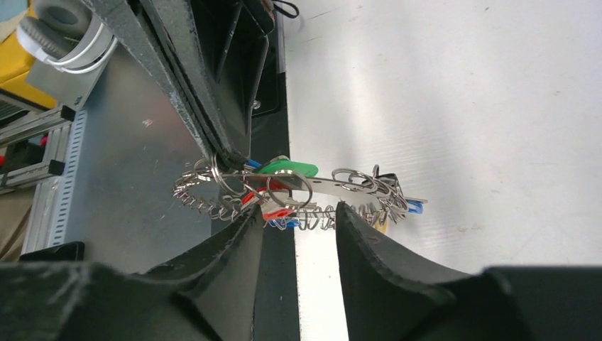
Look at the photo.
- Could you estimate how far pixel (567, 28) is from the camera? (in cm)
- Around 32.9 centimetres.
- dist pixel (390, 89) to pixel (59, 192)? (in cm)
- Approximately 64.3 centimetres.
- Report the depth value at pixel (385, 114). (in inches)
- About 15.0 inches.
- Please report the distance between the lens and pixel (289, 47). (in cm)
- Approximately 47.0 centimetres.
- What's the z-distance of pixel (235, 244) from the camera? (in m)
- Estimated at 0.093 metres.
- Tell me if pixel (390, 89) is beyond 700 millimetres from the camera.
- No
